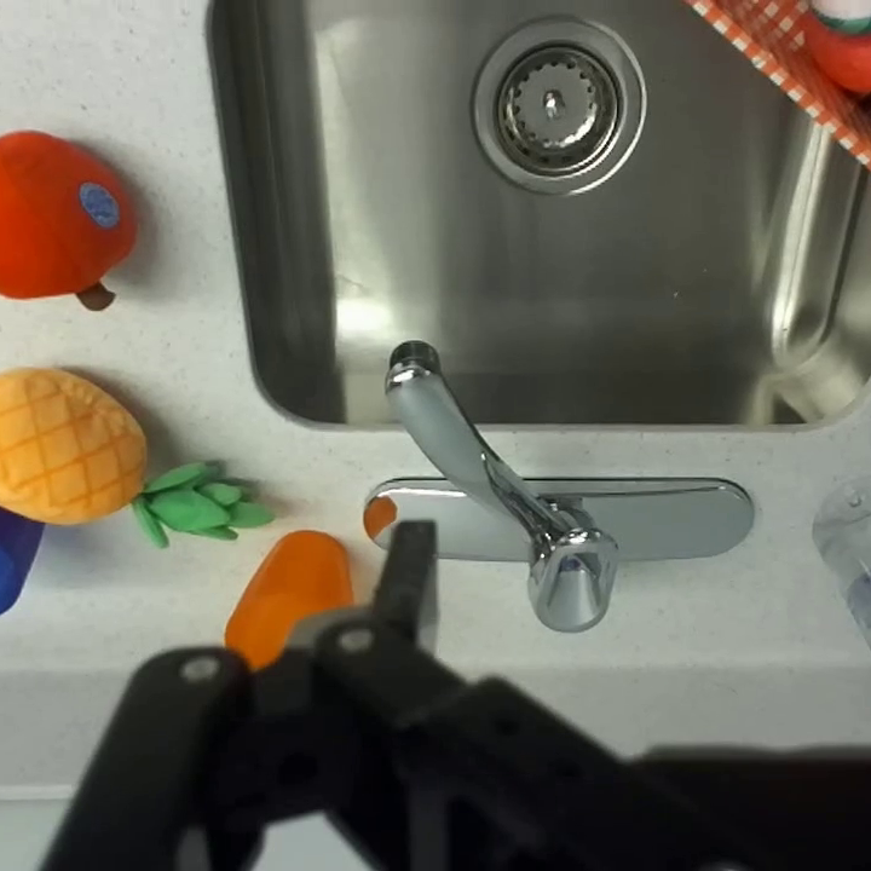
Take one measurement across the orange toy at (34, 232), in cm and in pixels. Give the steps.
True span ≈ 8.0 cm
Endpoints: (25, 297), (48, 134)
Span in the image = √((48 - 25)² + (297 - 134)²) = 165 px
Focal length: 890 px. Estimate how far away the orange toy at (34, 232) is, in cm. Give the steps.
Distance = focal length × true span / span in the image = 890 × 8.0 / 165 = 43.2 cm
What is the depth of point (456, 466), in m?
0.408
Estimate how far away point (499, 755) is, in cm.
8.7
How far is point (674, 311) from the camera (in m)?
0.680
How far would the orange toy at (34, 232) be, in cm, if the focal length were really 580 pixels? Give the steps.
Distance = focal length × true span / span in the image = 580 × 8.0 / 165 = 28.1 cm
